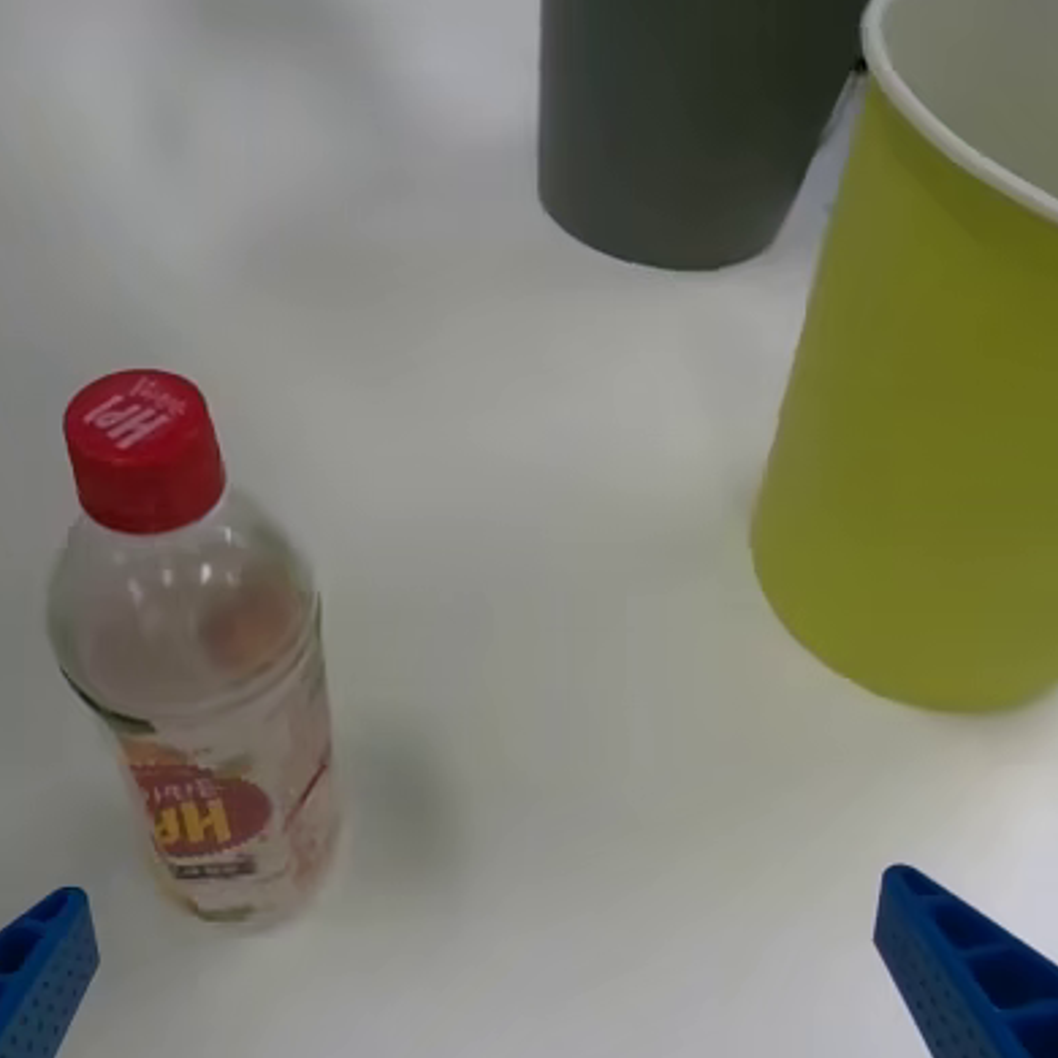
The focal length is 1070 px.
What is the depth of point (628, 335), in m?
0.59
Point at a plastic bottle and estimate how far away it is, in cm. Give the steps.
Position in the image: (199, 660)
Opposite edges: (85, 701), (313, 587)
Span in pixels = √((313 - 85)² + (701 - 587)²) = 255 px
Actual span ≈ 6.1 cm
Distance = focal length · actual span / span in pixels = 1070 · 6.1 / 255 = 25.6 cm
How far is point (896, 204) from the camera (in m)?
0.31
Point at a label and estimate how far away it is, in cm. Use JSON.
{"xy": [204, 815], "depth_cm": 30.6}
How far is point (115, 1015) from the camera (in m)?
0.35
